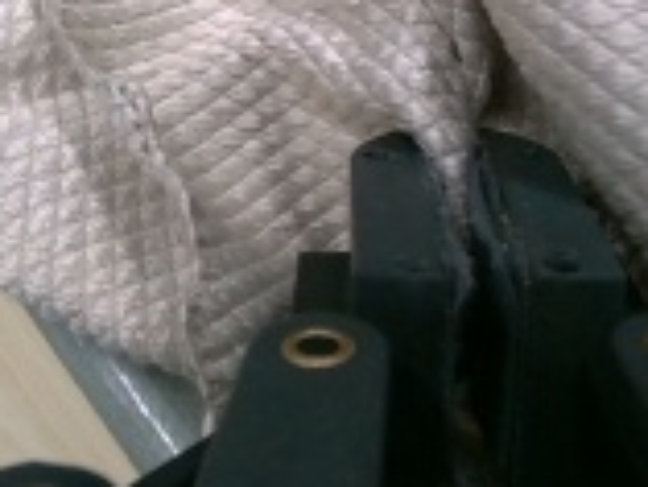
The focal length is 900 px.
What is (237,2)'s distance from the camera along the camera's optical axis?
136 mm

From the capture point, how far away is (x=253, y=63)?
0.12 metres

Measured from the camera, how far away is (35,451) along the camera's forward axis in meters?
0.30

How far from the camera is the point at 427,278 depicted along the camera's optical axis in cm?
7.8

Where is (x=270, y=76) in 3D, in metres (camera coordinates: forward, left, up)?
(0.123, 0.007, 0.023)

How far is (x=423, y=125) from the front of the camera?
0.11 m

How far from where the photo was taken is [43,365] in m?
0.31

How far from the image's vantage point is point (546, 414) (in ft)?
0.26

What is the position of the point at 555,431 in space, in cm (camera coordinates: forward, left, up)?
(7.9, -2.0, -1.6)

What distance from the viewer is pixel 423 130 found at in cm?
10.9

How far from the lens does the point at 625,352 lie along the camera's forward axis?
71 millimetres
